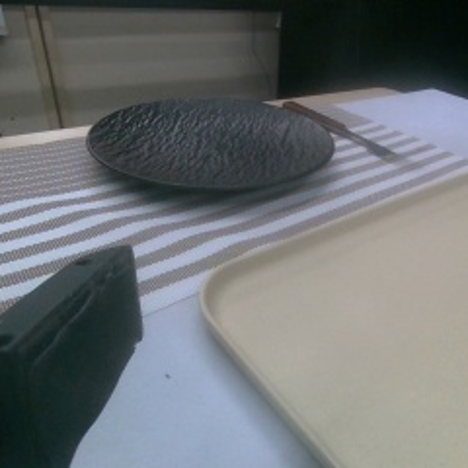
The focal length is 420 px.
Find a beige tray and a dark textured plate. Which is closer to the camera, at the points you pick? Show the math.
Beige tray: at (371, 316), depth: about 22.6 cm
Dark textured plate: at (215, 143), depth: about 39.4 cm
Compare the depths: 22.6 < 39.4
Closer to the camera: beige tray
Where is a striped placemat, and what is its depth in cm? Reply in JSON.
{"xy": [0, 213], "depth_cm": 27.8}
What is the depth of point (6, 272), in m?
0.231
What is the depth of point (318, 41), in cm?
148.4
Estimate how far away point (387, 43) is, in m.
1.266
